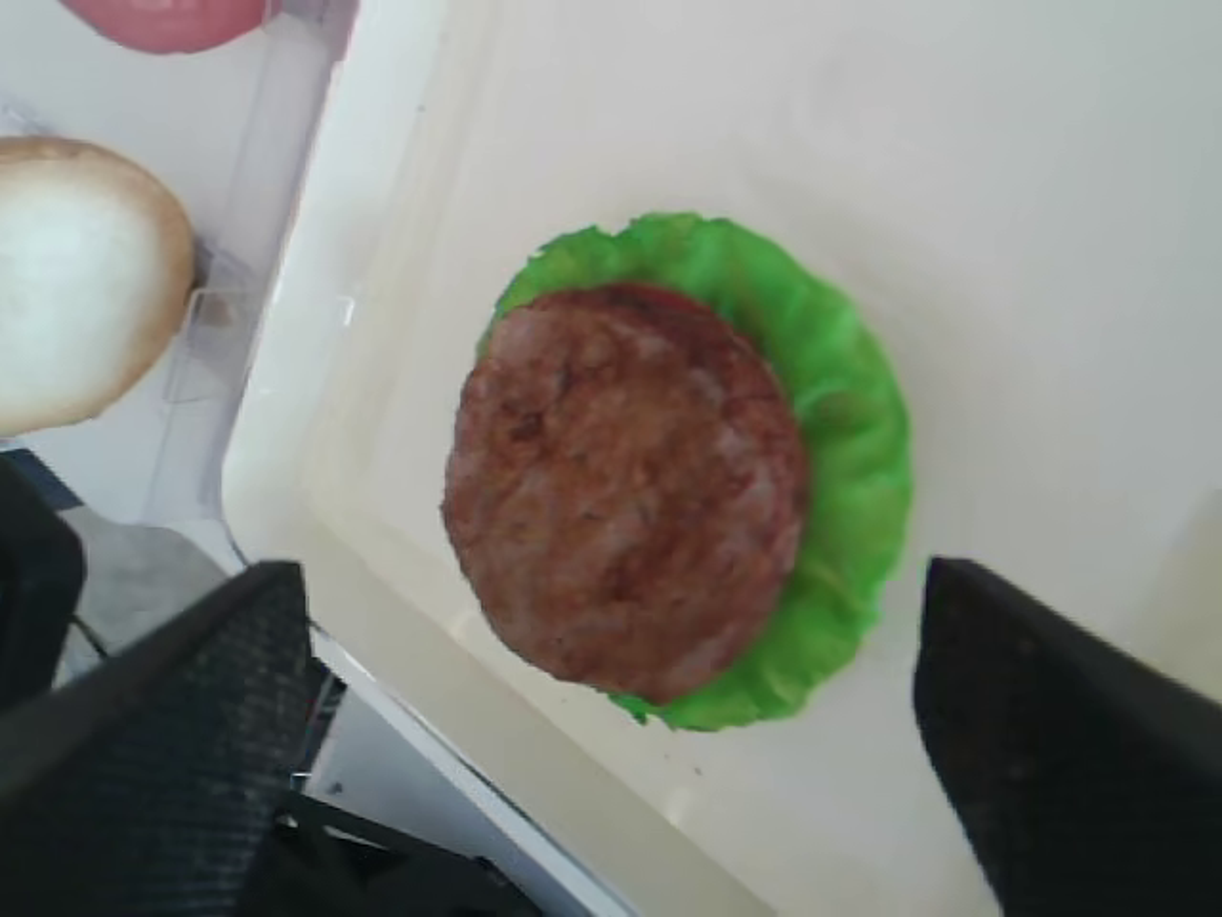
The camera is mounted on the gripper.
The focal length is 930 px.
<question>Estimate how far from the lens the meat patty is.</question>
<answer>Looks like 18.4 centimeters.</answer>
<question>For a two-finger grasp, how wide is the meat patty?</question>
<answer>About 7.7 centimeters, judging by the image.</answer>
